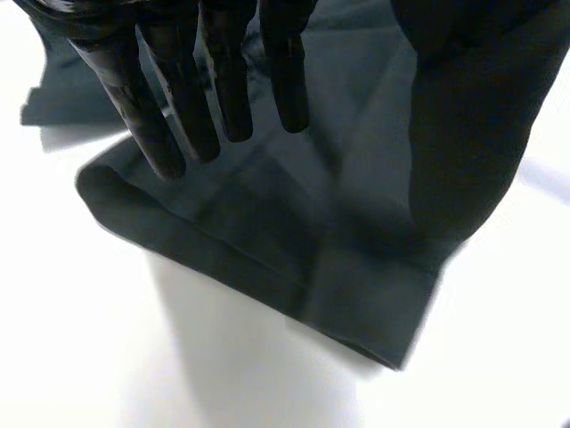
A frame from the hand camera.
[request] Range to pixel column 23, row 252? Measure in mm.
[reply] ~240 millimeters
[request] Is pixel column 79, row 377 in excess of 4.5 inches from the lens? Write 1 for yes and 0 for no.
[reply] 1
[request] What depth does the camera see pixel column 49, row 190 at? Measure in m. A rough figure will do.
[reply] ~0.26 meters
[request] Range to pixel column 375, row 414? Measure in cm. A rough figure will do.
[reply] ~20 centimeters
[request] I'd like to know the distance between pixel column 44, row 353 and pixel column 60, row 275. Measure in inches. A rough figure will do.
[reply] ~2 inches
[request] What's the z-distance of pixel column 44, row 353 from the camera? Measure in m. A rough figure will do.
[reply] ~0.21 meters
